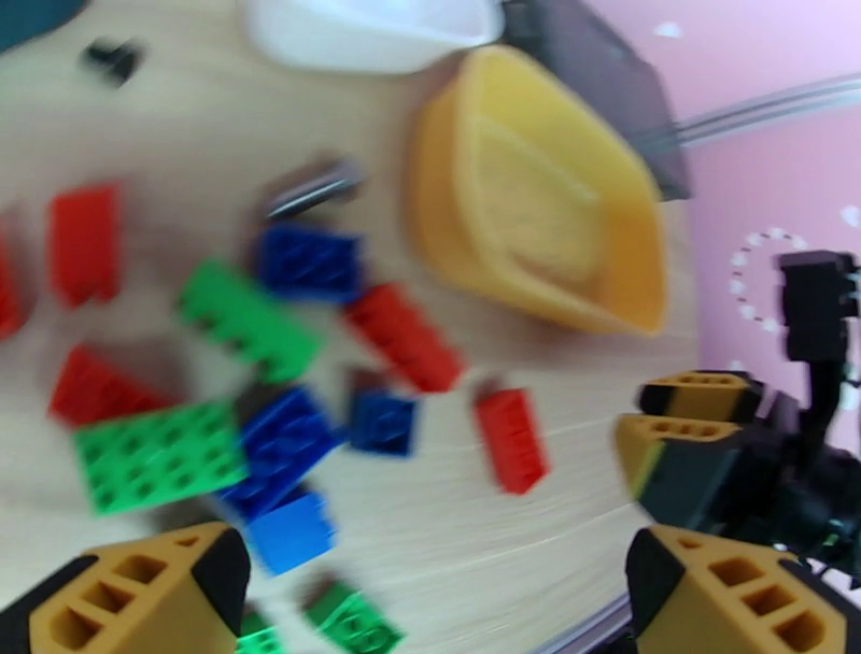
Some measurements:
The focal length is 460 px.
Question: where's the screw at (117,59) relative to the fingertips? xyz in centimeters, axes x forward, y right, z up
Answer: (4.8, -15.4, 18.0)

